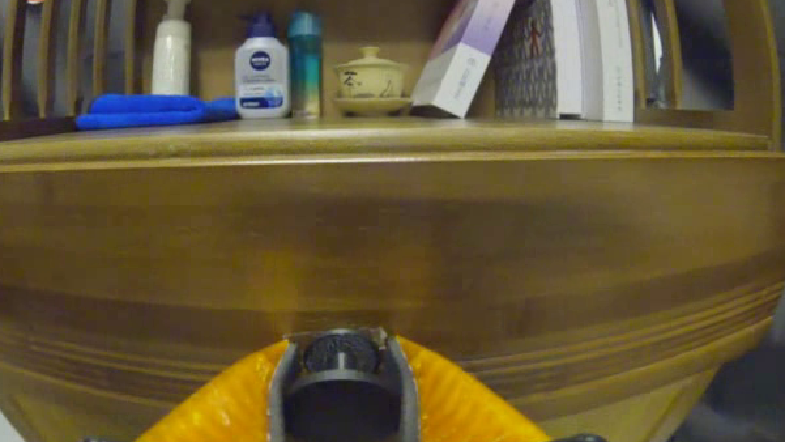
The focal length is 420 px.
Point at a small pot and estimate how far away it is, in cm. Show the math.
Position in the image: (368, 77)
Endpoints: (336, 71), (404, 71)
Size in pixels = 404 - 336 = 68 px
Real size ~ 7.1 cm
Distance = focal length * real size / size in pixels = 420 * 7.1 / 68 = 43.9 cm
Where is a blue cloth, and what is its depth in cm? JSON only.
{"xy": [119, 110], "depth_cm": 35.4}
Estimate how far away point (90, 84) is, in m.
0.380
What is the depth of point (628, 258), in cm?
16.7
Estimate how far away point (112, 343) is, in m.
0.166
